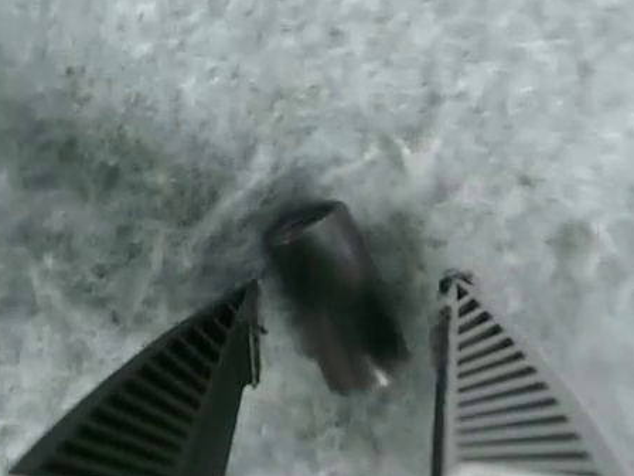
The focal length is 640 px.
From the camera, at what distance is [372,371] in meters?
0.12

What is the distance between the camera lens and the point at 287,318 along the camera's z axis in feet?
0.42

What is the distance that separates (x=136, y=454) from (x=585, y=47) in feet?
0.37

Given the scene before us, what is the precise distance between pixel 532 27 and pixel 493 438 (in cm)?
8.2

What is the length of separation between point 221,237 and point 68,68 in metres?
0.04

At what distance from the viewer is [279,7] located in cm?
12.1

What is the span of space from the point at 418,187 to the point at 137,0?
0.07 meters

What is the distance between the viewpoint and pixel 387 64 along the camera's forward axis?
125 millimetres

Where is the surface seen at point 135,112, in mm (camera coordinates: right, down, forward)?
(-35, -24, 119)

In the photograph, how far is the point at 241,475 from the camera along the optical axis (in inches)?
5.16

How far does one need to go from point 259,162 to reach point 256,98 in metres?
0.01

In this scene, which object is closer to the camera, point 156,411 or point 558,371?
point 156,411

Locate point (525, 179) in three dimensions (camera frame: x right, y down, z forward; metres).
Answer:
(0.042, -0.012, 0.131)

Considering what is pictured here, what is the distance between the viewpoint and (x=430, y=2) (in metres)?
0.12

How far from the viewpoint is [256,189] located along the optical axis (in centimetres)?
12.4

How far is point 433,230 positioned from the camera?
0.426 feet

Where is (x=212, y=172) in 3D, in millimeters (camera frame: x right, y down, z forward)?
(-20, -13, 122)

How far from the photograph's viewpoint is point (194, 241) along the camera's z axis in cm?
12.3

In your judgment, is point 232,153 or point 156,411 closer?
point 156,411

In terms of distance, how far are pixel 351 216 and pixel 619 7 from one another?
6.9 centimetres
